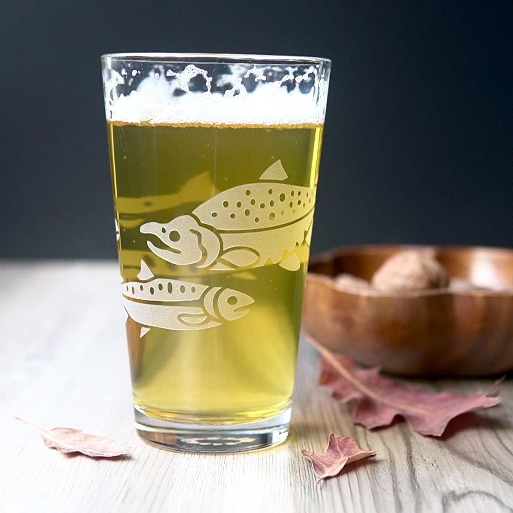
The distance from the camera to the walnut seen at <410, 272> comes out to 62.4 centimeters.
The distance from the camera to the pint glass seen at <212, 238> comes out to 46.9 centimeters.
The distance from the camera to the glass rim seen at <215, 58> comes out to 45.9 centimeters.
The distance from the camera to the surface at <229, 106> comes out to 46.4 centimeters.
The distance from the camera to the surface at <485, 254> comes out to 71.9 centimeters.
